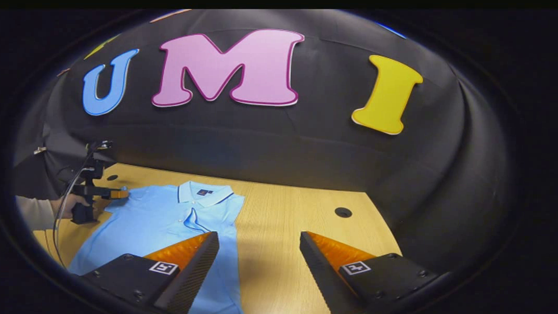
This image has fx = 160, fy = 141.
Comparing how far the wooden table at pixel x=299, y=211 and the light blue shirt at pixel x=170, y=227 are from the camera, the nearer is the light blue shirt.
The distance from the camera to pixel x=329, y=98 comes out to three hundred twenty-eight millimetres.
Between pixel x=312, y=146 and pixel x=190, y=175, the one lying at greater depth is pixel x=190, y=175.
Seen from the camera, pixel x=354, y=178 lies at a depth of five hundred ten millimetres.
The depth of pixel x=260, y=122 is three hundred seventy-nine millimetres.
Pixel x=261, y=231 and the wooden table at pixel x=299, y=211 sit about one hundred forty-one millimetres from each other.
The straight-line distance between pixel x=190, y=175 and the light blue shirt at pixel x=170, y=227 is two hundred eighty-three millimetres.
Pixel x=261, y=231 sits three hundred forty-two millimetres from the camera.
